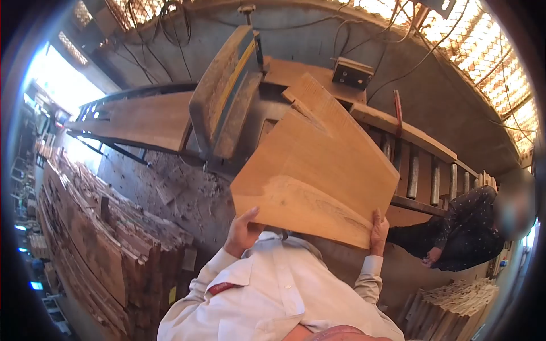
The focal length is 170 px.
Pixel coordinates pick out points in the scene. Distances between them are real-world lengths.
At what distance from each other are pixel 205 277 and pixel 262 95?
0.81m

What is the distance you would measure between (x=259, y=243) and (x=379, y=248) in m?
0.39

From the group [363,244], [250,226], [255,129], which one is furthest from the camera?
[255,129]

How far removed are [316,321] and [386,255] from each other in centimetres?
211.6

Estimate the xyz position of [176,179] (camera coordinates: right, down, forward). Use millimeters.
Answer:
(-1070, 9, 1620)

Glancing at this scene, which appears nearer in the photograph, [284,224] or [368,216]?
[284,224]

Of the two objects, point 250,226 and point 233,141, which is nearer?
point 250,226

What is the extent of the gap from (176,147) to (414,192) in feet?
3.73

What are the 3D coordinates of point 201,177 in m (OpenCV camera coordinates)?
(-0.749, -0.012, 1.599)

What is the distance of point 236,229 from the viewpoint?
0.39 metres

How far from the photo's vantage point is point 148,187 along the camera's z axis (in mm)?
1610

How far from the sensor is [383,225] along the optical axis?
49.3cm

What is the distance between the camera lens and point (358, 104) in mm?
630

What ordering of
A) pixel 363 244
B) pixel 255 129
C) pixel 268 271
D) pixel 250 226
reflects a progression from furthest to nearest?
pixel 255 129 → pixel 363 244 → pixel 250 226 → pixel 268 271

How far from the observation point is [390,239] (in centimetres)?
129.4

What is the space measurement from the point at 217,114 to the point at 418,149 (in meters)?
0.96

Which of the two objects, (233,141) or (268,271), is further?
(233,141)

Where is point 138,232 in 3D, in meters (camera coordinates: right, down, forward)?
(-0.943, 0.361, 0.855)

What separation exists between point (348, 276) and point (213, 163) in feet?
5.62

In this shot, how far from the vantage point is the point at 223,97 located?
492 mm

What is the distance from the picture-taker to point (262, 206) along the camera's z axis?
417 mm

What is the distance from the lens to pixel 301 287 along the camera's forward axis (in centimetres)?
26.0

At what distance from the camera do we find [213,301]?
230 mm
